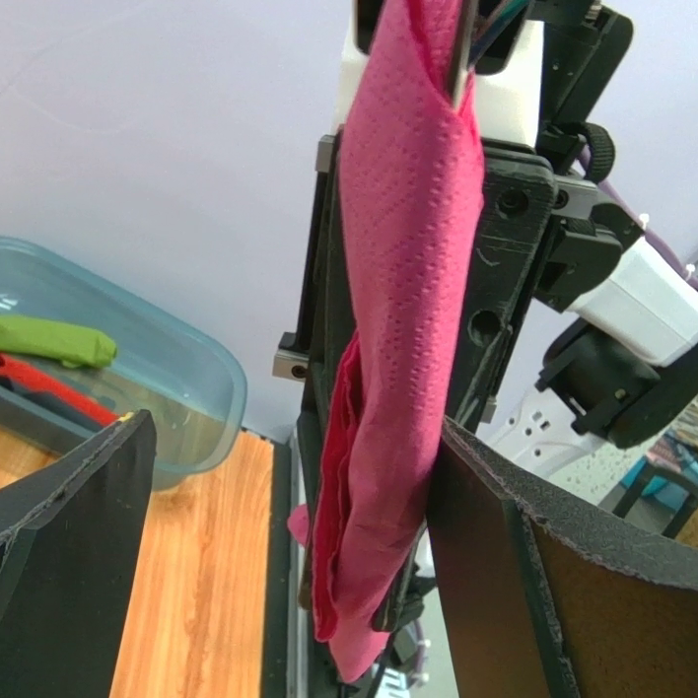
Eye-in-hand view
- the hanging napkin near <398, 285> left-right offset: right by 0.8 inches
